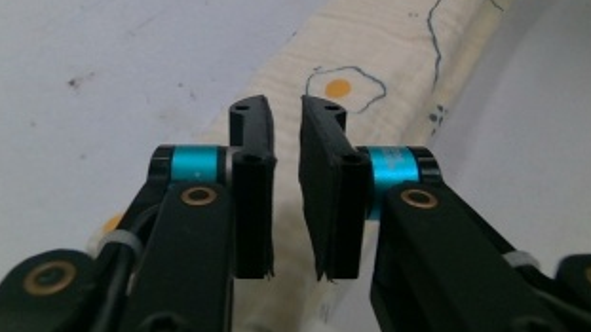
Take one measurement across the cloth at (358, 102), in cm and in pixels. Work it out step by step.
Physical size ≈ 7.6 cm
Opposite edges: (278, 55), (425, 141)
Size in the image = sqrt((425 - 278)^2 + (141 - 55)^2) = 170 px
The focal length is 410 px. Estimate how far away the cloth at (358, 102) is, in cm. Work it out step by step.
Distance from the camera = focal length * physical size / size in the image = 410 * 7.6 / 170 = 18.3 cm
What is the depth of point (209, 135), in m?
0.172
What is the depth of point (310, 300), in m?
0.116
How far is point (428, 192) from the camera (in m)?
0.072
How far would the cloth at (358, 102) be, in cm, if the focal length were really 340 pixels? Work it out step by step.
Distance from the camera = focal length * physical size / size in the image = 340 * 7.6 / 170 = 15.2 cm
